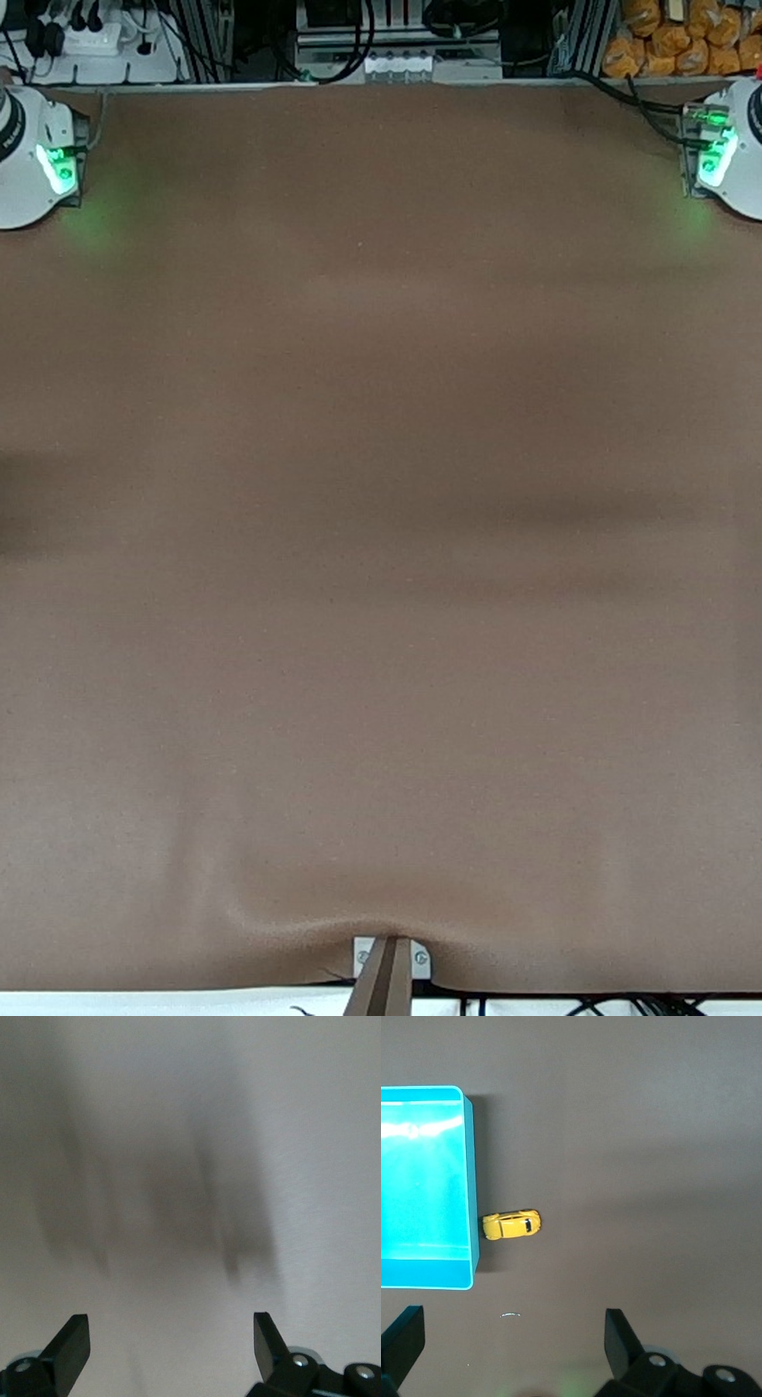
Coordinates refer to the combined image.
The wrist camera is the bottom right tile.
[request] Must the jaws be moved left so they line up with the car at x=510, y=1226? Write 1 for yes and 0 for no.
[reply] 1
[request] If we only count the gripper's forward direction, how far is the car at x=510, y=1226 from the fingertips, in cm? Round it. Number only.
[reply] 39
